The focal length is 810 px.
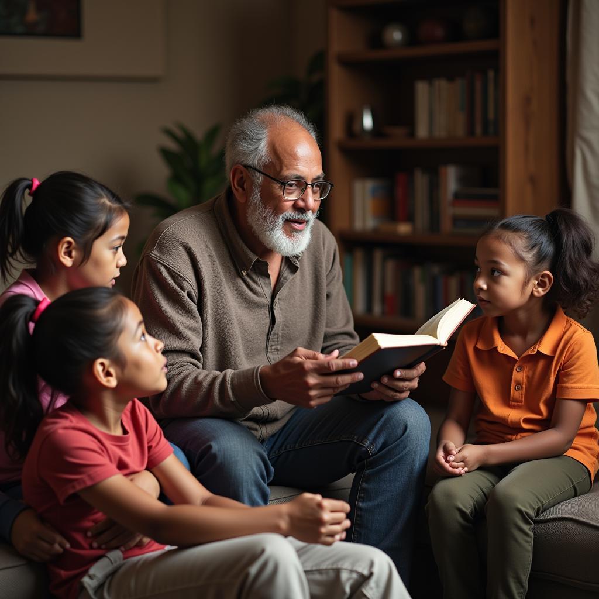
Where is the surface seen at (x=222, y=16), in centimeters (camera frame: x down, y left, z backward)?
(-137, 37, -393)

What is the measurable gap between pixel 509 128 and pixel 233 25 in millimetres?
1749

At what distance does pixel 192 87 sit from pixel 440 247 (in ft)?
4.67

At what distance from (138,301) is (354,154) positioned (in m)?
1.77

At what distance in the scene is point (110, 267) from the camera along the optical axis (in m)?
1.71

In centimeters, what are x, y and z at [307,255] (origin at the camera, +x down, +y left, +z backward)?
(-12, -2, -223)

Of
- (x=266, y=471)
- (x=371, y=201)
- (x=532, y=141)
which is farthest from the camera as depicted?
(x=371, y=201)

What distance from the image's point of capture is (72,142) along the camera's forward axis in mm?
3586

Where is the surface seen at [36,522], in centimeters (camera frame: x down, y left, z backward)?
(40, 47, -145)

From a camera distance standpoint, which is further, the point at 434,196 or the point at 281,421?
the point at 434,196

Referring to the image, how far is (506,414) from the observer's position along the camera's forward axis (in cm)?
194

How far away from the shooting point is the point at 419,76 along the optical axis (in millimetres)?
3553

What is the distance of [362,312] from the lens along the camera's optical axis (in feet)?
11.7

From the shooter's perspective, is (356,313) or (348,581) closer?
(348,581)

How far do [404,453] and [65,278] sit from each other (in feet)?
2.82

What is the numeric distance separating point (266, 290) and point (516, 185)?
3.87ft

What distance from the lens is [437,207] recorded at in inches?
130

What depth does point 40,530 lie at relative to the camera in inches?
56.4

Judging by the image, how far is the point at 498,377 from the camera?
6.53 ft

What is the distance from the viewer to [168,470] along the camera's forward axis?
1554 mm

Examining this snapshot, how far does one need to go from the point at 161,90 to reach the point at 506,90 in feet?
5.63

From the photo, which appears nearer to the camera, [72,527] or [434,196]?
[72,527]

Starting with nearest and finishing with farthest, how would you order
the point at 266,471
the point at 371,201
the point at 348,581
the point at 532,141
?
the point at 348,581, the point at 266,471, the point at 532,141, the point at 371,201
